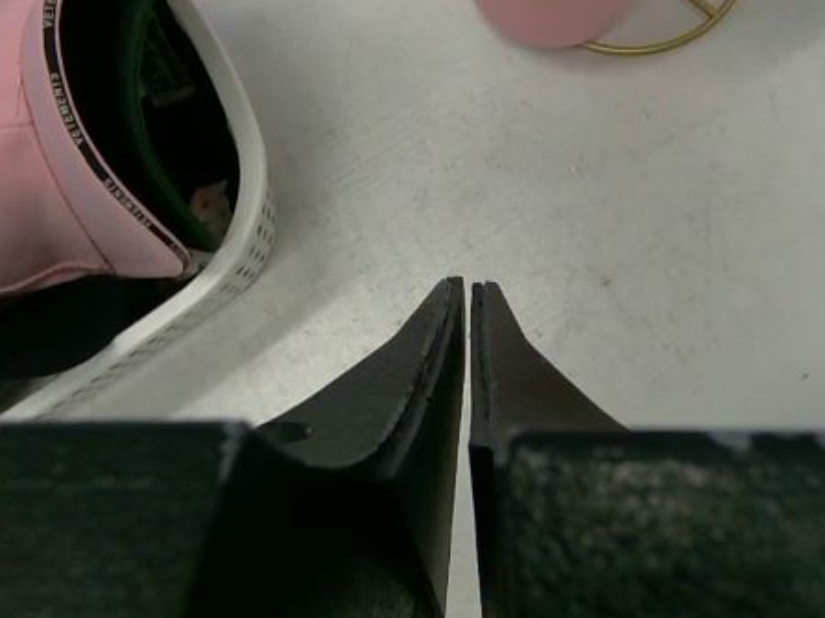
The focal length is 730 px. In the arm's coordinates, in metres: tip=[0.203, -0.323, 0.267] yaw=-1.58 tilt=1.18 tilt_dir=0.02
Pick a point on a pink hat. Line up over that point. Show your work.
Pink hat: pixel (17, 203)
Spot straight below the gripper: (525, 380)
Gap right in the image ≈ -0.224 m
Gap up in the image ≈ 0.067 m
Image right, in the arm's axes = (cos(yaw), sin(yaw)) = (cos(-1.58), sin(-1.58)) = (-0.009, -1.000)
Image up, in the arm's axes = (-sin(yaw), cos(yaw)) = (1.000, -0.009)
Move = gap right * image right + gap up * image up = -0.224 * (-0.009, -1.000) + 0.067 * (1.000, -0.009) = (0.069, 0.223) m
Target = tip + move = (0.203, -0.323) + (0.069, 0.223) = (0.272, -0.100) m
Length of the move = sqrt(0.069^2 + 0.223^2) = 0.233 m
Already lined up (within 0.02 m)? 0.233 >= 0.02, so no
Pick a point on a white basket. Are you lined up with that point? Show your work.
White basket: pixel (239, 259)
Spot straight below the gripper: (525, 380)
Gap right in the image ≈ -0.127 m
Gap up in the image ≈ 0.048 m
Image right, in the arm's axes = (cos(yaw), sin(yaw)) = (cos(-1.58), sin(-1.58)) = (-0.009, -1.000)
Image up, in the arm's axes = (-sin(yaw), cos(yaw)) = (1.000, -0.009)
Move = gap right * image right + gap up * image up = -0.127 * (-0.009, -1.000) + 0.048 * (1.000, -0.009) = (0.049, 0.127) m
Target = tip + move = (0.203, -0.323) + (0.049, 0.127) = (0.252, -0.196) m
Length of the move = sqrt(0.049^2 + 0.127^2) = 0.136 m
Lined up (within 0.02 m)? 0.136 >= 0.02, so no
